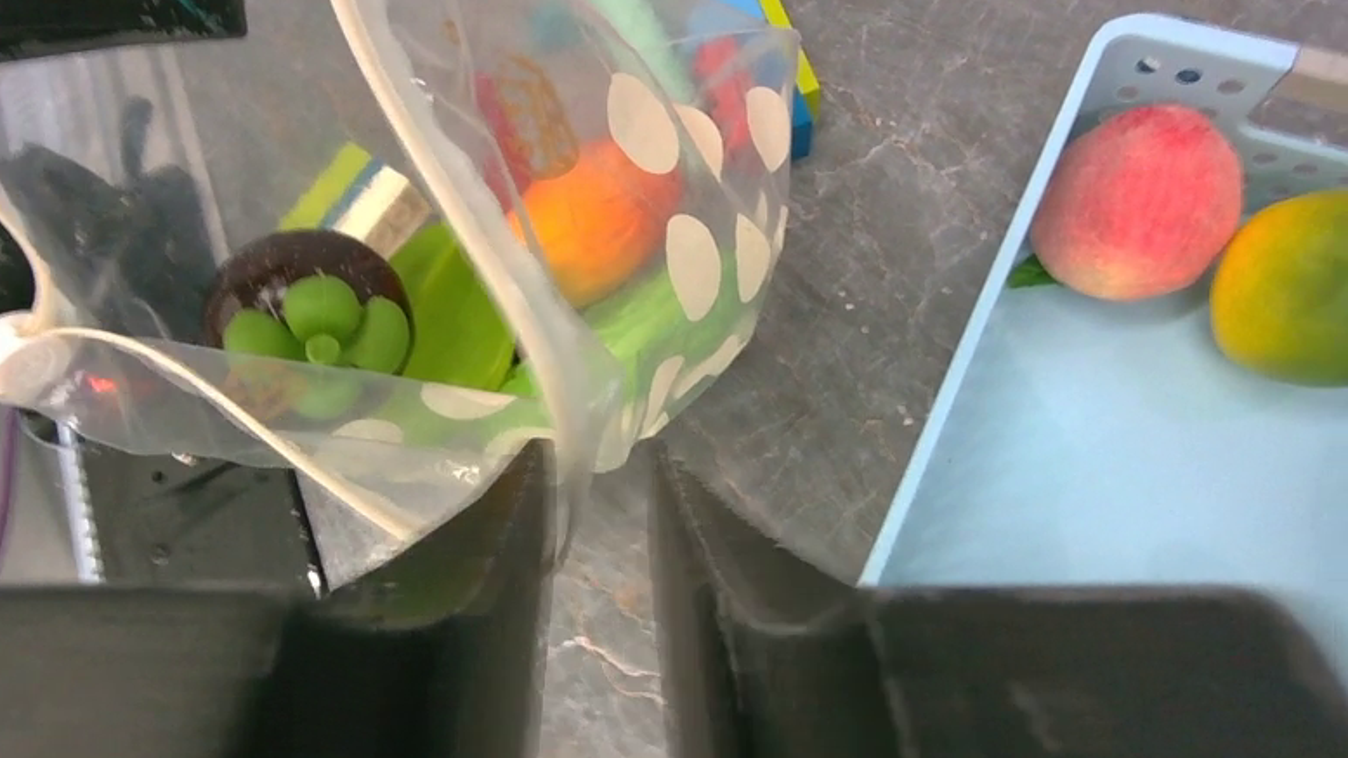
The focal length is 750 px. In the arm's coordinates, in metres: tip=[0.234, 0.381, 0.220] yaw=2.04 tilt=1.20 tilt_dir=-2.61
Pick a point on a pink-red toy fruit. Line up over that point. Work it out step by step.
Pink-red toy fruit: pixel (1135, 221)
Going straight down, the gripper lands at: (685, 539)
Offset right in the image: about 0.180 m
Offset up in the image: about 0.109 m
Image right, in the arm's axes = (cos(yaw), sin(yaw)) = (cos(2.04), sin(2.04)) = (-0.452, 0.892)
Image up, in the arm's axes = (-sin(yaw), cos(yaw)) = (-0.892, -0.452)
Move = offset right * image right + offset up * image up = 0.180 * (-0.452, 0.892) + 0.109 * (-0.892, -0.452) = (-0.179, 0.111) m
Target = tip + move = (0.234, 0.381) + (-0.179, 0.111) = (0.055, 0.492) m
Distance to move = sqrt((-0.179)^2 + 0.111^2) = 0.211 m
Already lined up (within 0.02 m)? 0.211 >= 0.02, so no
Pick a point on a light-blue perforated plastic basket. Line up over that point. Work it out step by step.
Light-blue perforated plastic basket: pixel (1119, 463)
Going straight down, the gripper lands at: (685, 539)
Offset right in the image: about 0.185 m
Offset up in the image: about 0.027 m
Image right, in the arm's axes = (cos(yaw), sin(yaw)) = (cos(2.04), sin(2.04)) = (-0.452, 0.892)
Image up, in the arm's axes = (-sin(yaw), cos(yaw)) = (-0.892, -0.452)
Move = offset right * image right + offset up * image up = 0.185 * (-0.452, 0.892) + 0.027 * (-0.892, -0.452) = (-0.108, 0.153) m
Target = tip + move = (0.234, 0.381) + (-0.108, 0.153) = (0.126, 0.534) m
Distance to move = sqrt((-0.108)^2 + 0.153^2) = 0.187 m
Already lined up (within 0.02 m)? 0.187 >= 0.02, so no
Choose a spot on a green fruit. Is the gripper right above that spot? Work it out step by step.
Green fruit: pixel (257, 337)
Going straight down, the gripper lands at: (685, 539)
Offset right in the image: about -0.147 m
Offset up in the image: about 0.067 m
Image right, in the arm's axes = (cos(yaw), sin(yaw)) = (cos(2.04), sin(2.04)) = (-0.452, 0.892)
Image up, in the arm's axes = (-sin(yaw), cos(yaw)) = (-0.892, -0.452)
Move = offset right * image right + offset up * image up = -0.147 * (-0.452, 0.892) + 0.067 * (-0.892, -0.452) = (0.007, -0.161) m
Target = tip + move = (0.234, 0.381) + (0.007, -0.161) = (0.241, 0.220) m
Distance to move = sqrt(0.007^2 + (-0.161)^2) = 0.161 m
Lined up (within 0.02 m)? 0.161 >= 0.02, so no
